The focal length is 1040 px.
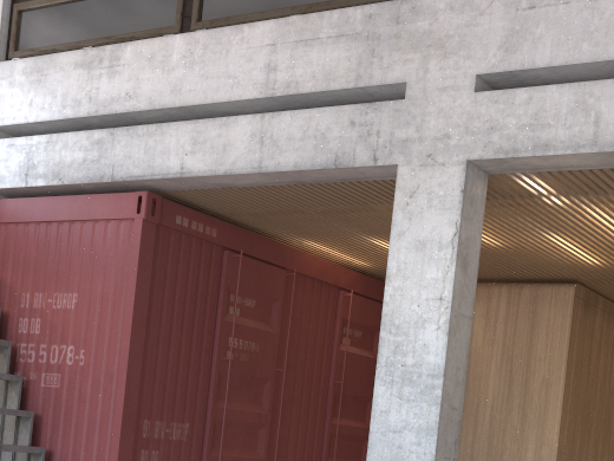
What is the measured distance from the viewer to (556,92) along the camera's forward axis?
671 cm

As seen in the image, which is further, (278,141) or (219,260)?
(219,260)

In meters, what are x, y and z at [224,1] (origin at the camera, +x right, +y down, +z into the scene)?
(-0.62, -1.72, 8.69)

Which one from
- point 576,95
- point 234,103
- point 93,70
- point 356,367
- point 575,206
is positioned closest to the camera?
point 576,95

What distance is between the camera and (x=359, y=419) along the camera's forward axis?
1130 centimetres

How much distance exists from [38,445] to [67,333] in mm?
995

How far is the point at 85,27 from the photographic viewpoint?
959cm

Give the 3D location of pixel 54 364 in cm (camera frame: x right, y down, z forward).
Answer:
(-216, 114, 901)

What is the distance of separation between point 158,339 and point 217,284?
2.92 ft

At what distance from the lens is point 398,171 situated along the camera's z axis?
727 cm

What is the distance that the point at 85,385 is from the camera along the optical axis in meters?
8.74

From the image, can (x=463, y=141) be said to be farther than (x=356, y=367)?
No

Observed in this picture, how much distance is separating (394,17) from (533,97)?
1.27 m

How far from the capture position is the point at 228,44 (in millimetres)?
8432

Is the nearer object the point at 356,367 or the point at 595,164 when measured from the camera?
the point at 595,164

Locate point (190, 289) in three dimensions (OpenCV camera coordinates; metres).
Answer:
(-1.01, 0.51, 9.18)

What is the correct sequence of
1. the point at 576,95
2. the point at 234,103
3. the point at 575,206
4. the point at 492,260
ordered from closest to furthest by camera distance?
the point at 576,95 < the point at 575,206 < the point at 234,103 < the point at 492,260

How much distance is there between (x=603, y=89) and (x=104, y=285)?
439 centimetres

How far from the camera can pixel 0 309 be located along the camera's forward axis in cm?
938

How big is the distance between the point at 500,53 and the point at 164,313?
3.59 meters

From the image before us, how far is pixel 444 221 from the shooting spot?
6.96 metres

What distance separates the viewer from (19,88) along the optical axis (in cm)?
979

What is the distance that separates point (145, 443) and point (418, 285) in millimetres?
3032
